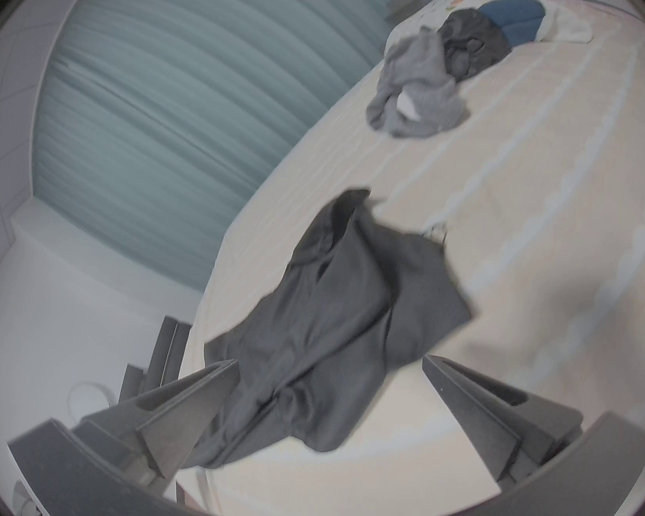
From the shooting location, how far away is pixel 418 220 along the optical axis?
197 mm

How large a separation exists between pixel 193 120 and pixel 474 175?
1646 mm

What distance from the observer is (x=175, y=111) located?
1007 mm

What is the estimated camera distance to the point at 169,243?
69.14 inches

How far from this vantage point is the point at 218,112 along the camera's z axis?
3.564ft

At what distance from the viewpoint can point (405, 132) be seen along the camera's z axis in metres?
0.261

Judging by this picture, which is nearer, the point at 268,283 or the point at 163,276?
the point at 268,283

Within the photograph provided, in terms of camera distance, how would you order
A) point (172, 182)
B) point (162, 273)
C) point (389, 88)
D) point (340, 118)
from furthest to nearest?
point (162, 273) > point (172, 182) > point (340, 118) > point (389, 88)

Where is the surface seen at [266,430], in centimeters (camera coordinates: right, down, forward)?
(-7.3, 21.9, 20.1)

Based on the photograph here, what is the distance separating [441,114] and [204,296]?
1.092 m

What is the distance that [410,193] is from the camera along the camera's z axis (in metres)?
0.223

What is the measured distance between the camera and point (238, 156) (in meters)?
1.320

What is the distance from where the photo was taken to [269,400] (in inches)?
8.79

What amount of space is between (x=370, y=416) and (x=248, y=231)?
749 mm

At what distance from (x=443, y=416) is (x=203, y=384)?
14.5 centimetres

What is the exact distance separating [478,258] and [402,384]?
11.6 cm

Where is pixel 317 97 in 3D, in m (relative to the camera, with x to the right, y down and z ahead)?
(-0.036, -1.057, 1.110)

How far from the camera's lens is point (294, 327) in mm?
254

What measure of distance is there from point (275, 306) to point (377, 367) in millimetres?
196

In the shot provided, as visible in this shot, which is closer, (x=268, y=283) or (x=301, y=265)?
(x=301, y=265)

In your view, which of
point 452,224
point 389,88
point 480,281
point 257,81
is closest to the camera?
point 480,281

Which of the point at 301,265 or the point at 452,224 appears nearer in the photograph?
the point at 452,224

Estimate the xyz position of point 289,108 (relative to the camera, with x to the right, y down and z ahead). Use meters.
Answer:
(-0.224, -0.993, 1.144)
